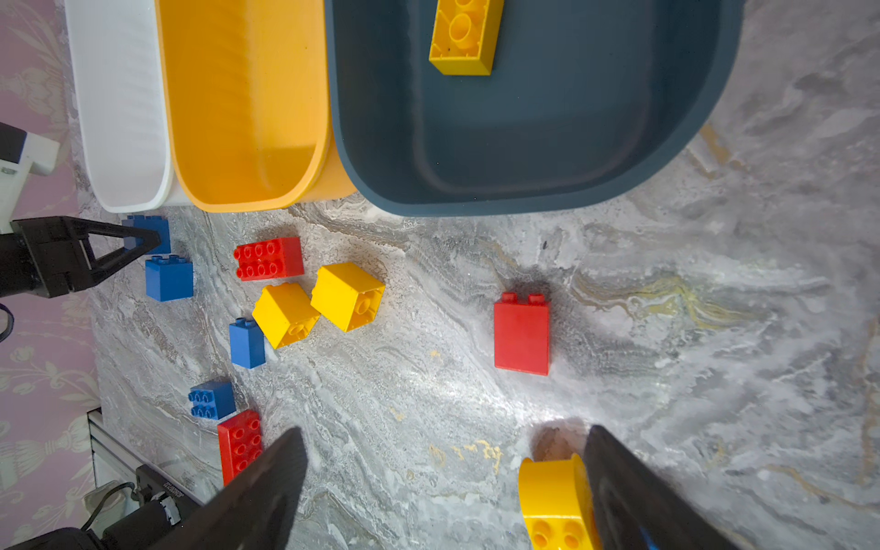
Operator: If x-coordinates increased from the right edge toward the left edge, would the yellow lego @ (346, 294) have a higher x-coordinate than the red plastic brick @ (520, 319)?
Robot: yes
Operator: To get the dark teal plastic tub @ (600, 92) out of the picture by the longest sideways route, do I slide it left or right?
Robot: left
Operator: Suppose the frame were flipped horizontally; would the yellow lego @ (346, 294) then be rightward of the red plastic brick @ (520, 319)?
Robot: yes
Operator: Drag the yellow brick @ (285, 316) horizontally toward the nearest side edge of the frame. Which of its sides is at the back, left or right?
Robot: right
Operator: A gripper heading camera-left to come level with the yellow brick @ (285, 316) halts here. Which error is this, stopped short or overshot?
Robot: stopped short
